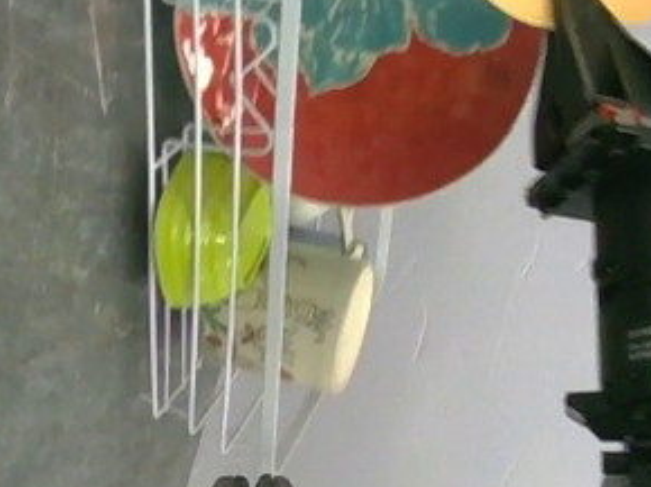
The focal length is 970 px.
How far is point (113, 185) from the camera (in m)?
0.594
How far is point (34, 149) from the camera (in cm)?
50.0
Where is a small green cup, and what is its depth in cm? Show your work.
Pixel: (209, 230)
Endpoints: (212, 151), (212, 306)
Size in pixels = 306 - 151 = 155 px
Real size ≈ 9.9 cm
Depth = focal length · real size / size in pixels = 970 · 9.9 / 155 = 62.0 cm
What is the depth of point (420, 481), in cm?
86.9
